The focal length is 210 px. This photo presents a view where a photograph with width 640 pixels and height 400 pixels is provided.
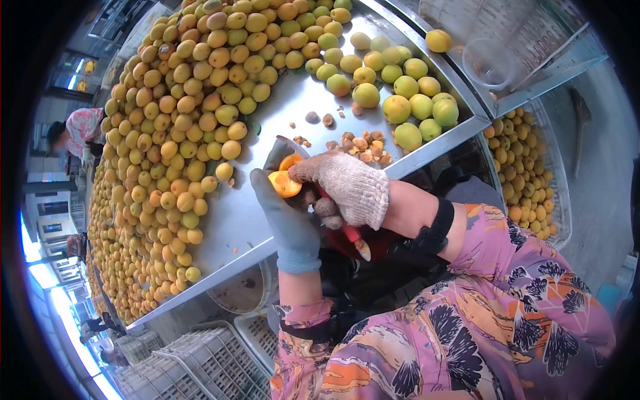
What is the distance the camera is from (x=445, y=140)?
0.268 m

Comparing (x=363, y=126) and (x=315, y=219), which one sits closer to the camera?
(x=315, y=219)

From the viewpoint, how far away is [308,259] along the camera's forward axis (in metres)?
0.245

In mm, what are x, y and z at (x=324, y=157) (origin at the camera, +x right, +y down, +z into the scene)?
(-11, -53, 216)

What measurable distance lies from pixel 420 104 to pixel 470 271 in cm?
26.2

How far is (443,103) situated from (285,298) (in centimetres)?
36.6

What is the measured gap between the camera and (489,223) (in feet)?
0.620

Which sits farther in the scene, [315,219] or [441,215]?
[315,219]

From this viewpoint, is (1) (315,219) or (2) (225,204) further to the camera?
(2) (225,204)

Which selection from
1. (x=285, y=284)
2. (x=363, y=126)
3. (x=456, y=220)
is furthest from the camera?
(x=363, y=126)

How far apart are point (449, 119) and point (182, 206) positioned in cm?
54.1

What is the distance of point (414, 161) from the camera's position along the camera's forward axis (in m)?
0.278

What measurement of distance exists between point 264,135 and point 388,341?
41.4 cm

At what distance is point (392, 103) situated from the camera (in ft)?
0.931

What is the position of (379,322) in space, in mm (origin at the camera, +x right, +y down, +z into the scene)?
(63, 163, 251)

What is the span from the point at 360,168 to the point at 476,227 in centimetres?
14.9

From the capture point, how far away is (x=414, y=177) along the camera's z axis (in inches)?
24.63

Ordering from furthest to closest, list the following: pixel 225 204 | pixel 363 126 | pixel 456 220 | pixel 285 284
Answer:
1. pixel 225 204
2. pixel 363 126
3. pixel 285 284
4. pixel 456 220

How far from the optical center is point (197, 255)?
0.444 meters

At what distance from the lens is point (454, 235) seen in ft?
0.641

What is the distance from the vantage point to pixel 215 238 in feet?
1.384

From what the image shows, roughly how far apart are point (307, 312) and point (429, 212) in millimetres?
199

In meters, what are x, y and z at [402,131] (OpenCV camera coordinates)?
(0.108, -0.119, 0.300)
